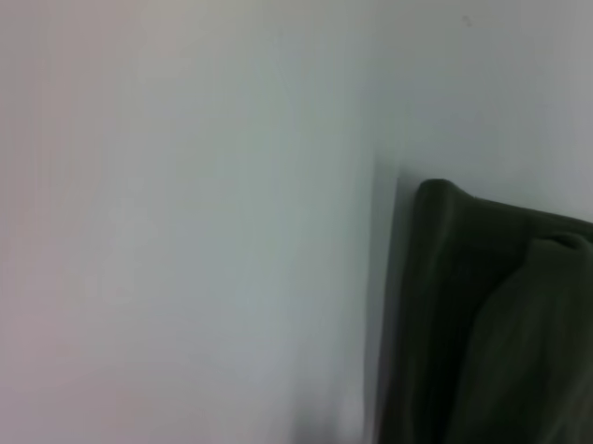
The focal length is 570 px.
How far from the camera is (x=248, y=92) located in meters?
0.170

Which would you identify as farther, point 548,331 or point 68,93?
point 548,331

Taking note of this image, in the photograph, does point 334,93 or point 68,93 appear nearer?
point 68,93

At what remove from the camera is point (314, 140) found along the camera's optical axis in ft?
0.595

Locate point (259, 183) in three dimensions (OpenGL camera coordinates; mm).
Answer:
(-11, 12, -171)

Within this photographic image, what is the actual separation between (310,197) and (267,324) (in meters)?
0.042

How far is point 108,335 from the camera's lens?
5.79 inches

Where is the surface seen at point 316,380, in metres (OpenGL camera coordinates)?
(0.006, -0.050, -0.179)

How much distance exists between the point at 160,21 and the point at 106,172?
4.5 cm

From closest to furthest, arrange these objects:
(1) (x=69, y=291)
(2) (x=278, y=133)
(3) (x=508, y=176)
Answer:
(1) (x=69, y=291) < (2) (x=278, y=133) < (3) (x=508, y=176)

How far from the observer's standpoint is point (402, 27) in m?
0.202

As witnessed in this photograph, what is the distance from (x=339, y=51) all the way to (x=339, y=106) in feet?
0.059

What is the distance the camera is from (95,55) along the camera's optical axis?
0.148m

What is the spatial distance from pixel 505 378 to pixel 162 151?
5.12 inches

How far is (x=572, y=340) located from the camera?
7.32 inches

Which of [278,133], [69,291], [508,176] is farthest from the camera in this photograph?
[508,176]

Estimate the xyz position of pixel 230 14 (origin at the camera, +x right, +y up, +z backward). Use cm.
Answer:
(-1.9, 6.1, -16.9)

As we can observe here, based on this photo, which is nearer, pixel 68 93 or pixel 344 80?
pixel 68 93

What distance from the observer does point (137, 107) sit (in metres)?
0.153

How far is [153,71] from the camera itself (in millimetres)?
156

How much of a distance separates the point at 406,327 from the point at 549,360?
0.046 m

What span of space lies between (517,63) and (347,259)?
0.114m

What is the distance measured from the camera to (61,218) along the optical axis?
142 millimetres
